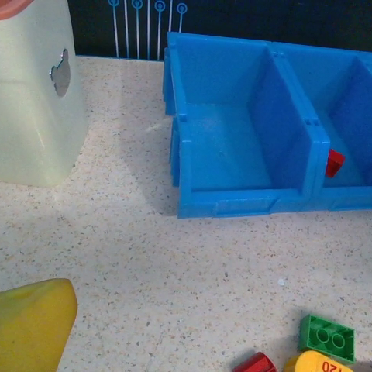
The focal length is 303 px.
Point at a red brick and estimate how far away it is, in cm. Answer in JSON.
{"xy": [335, 162], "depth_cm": 43.2}
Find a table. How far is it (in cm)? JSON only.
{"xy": [127, 256], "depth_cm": 32.5}
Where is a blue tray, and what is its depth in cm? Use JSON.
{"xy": [243, 205], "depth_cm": 33.8}
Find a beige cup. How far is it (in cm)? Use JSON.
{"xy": [18, 101], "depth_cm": 25.5}
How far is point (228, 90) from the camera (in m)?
0.481
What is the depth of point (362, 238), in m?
0.398
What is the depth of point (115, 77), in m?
0.500
